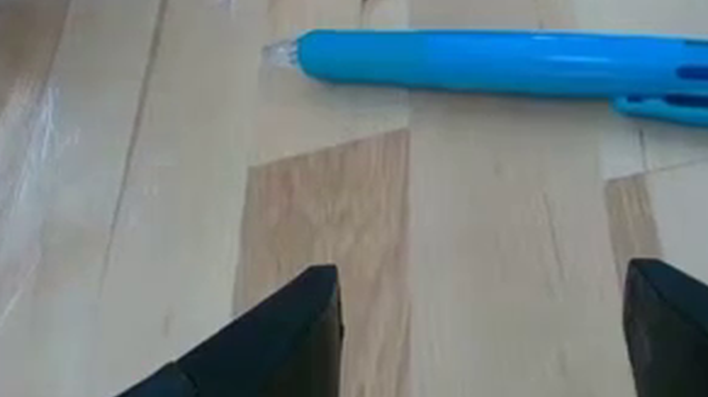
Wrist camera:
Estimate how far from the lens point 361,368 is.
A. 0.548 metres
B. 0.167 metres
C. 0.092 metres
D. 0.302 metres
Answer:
B
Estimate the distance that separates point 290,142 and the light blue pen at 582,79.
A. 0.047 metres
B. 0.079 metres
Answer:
B
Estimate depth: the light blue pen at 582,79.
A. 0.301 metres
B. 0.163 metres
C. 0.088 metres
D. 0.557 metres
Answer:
B
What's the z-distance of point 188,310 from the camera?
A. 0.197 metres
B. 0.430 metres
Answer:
A
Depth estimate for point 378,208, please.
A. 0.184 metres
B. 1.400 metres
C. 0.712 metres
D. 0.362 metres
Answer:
A
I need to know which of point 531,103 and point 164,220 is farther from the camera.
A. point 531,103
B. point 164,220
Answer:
B
